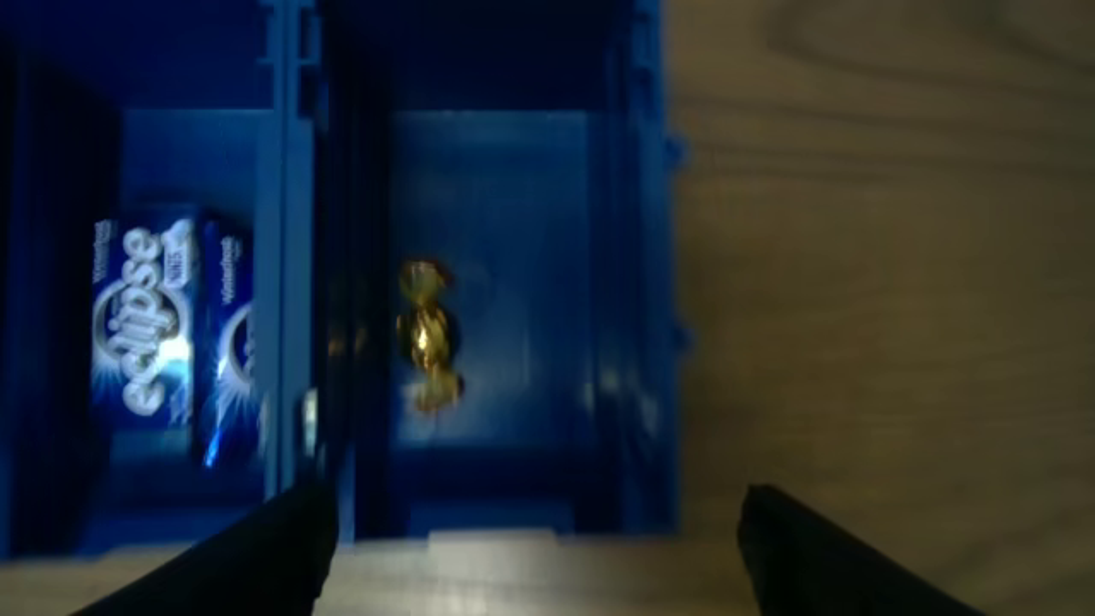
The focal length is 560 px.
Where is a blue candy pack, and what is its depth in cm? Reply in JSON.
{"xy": [230, 411], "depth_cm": 18.4}
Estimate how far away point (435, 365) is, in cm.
21.2
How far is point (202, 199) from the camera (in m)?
0.216
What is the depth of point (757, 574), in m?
0.087
